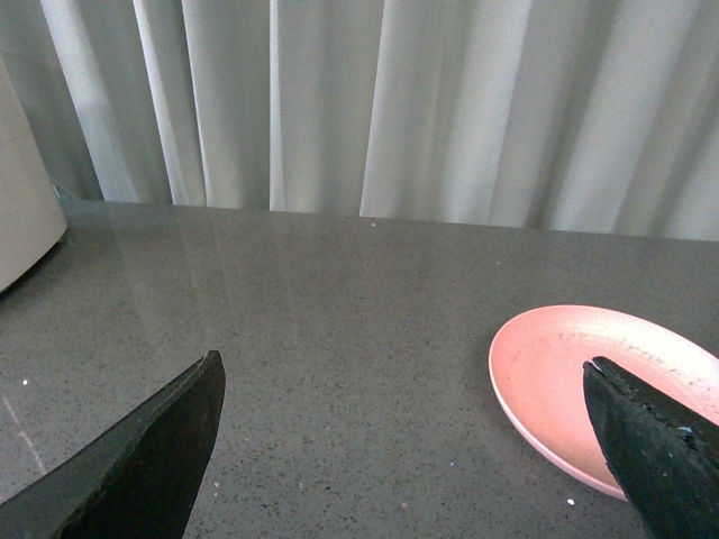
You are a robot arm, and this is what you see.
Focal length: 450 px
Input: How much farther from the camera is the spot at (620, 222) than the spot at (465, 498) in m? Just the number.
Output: 0.382
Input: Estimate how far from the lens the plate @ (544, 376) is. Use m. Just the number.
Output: 0.426
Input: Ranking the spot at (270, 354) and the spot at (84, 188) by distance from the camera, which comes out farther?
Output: spot at (84, 188)
